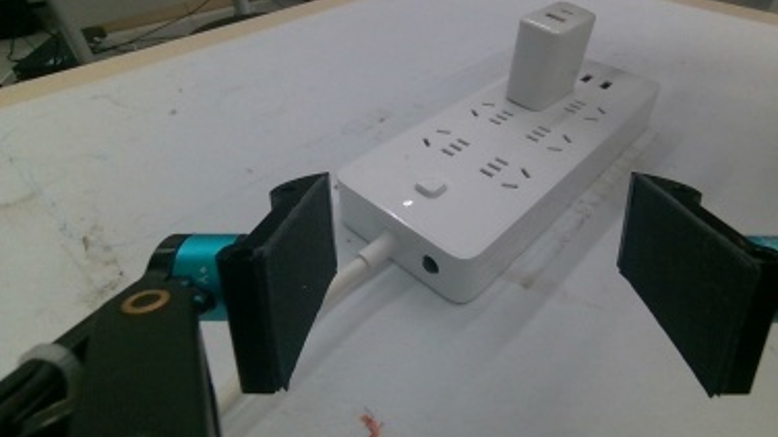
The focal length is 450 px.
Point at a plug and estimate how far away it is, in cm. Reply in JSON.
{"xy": [555, 27], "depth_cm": 24.1}
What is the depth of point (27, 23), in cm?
189.3
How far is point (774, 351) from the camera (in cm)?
18.5
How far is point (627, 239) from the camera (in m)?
0.114
